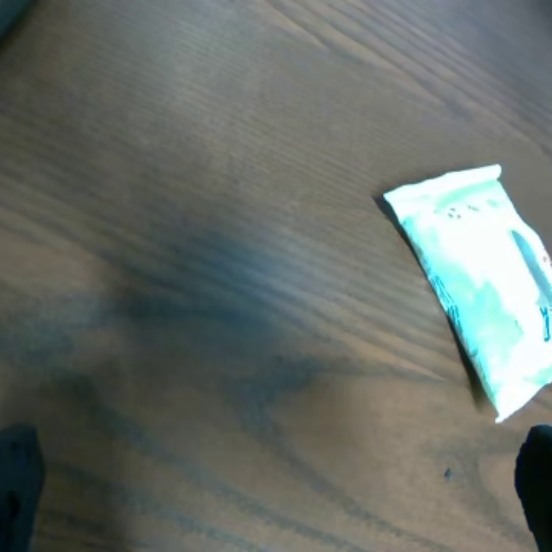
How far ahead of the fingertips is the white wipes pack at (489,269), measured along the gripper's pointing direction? 6.0 inches.
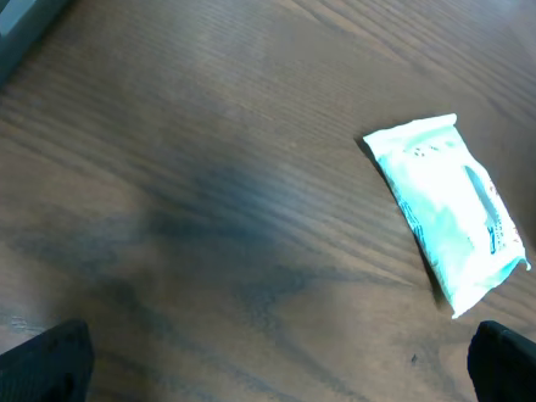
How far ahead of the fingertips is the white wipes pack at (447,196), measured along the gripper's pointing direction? 6.0 inches.
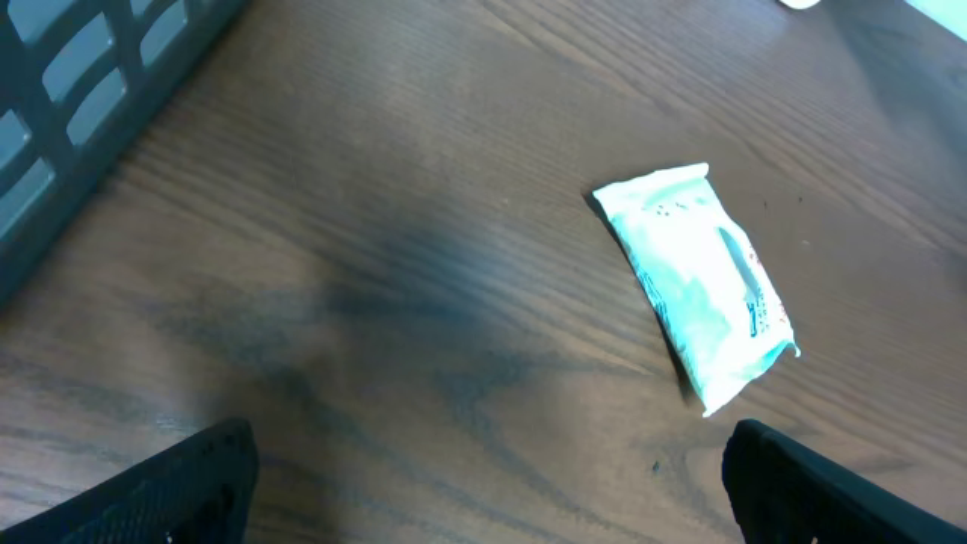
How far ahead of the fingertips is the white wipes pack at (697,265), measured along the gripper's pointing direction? 6.0 inches.
